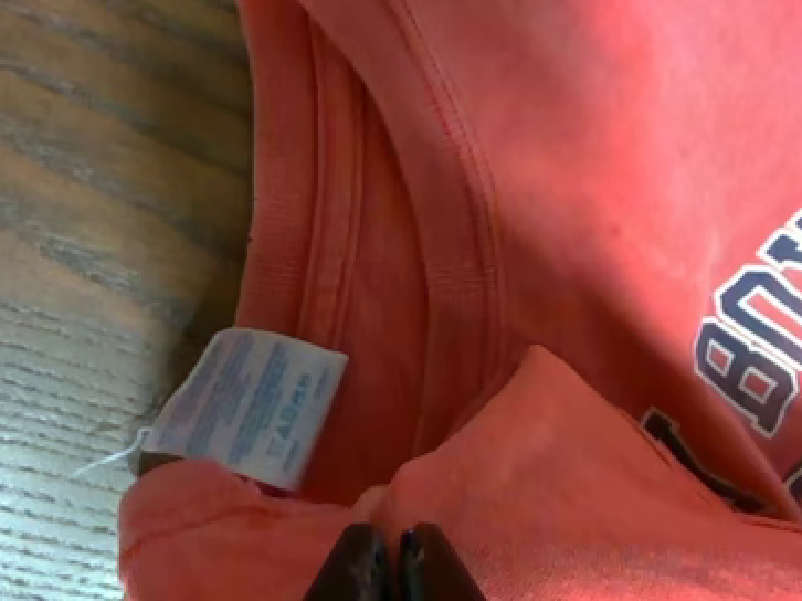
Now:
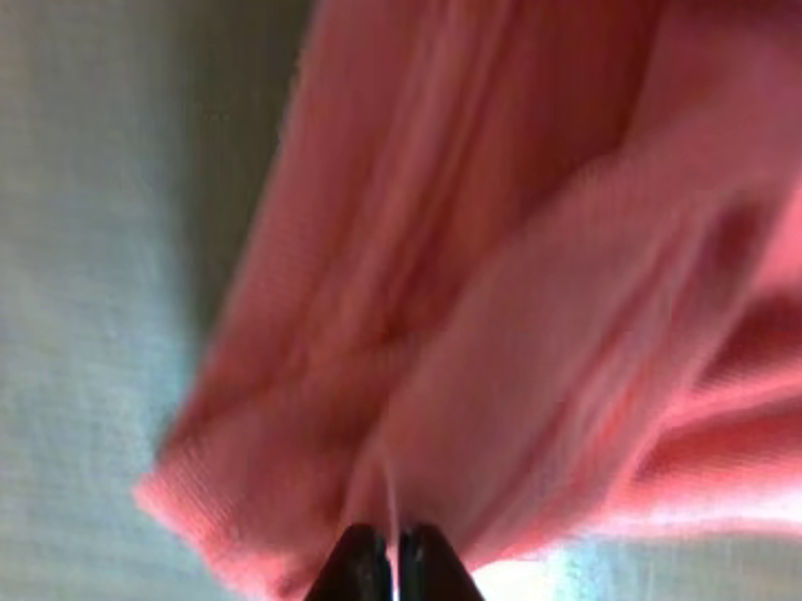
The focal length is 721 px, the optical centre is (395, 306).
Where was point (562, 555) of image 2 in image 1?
out of view
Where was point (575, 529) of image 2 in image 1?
out of view
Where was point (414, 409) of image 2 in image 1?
out of view
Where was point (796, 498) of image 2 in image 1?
out of view
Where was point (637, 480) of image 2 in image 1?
out of view
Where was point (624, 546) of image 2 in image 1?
out of view
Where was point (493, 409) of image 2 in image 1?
out of view
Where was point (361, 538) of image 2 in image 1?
on the gripper
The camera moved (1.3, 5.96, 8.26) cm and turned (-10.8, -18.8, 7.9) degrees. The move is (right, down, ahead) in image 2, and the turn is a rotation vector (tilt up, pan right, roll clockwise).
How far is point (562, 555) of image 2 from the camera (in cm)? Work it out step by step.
Same point in image 1: out of view, so can't triangulate
Estimated depth ≈ 12.0 cm
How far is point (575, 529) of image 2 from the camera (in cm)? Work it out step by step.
Same point in image 1: out of view, so can't triangulate
Estimated depth ≈ 10.6 cm
